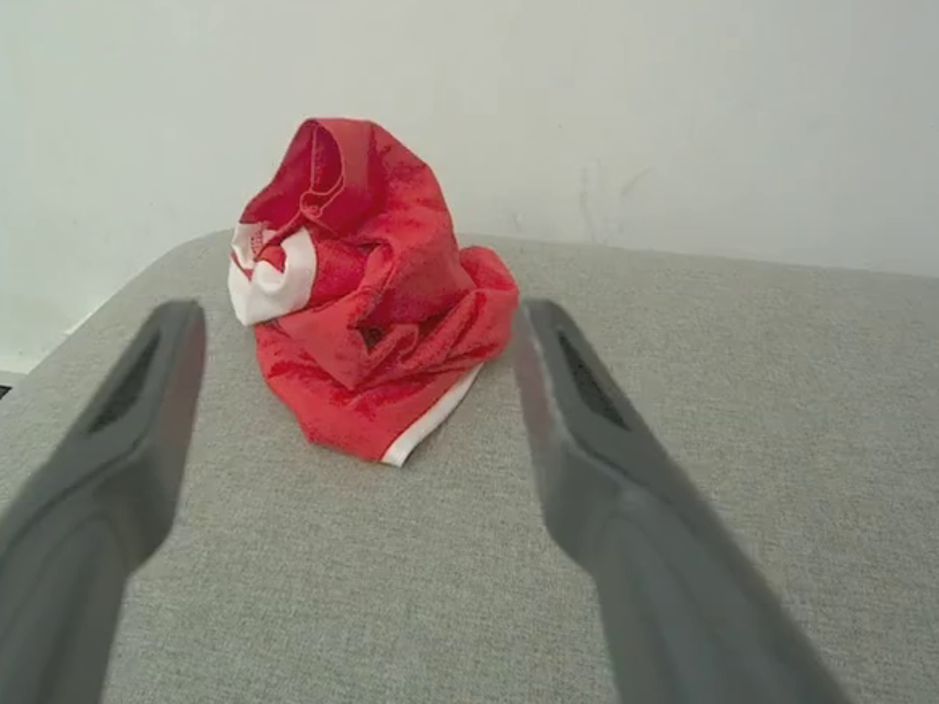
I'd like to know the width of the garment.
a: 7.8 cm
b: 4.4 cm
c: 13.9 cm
c
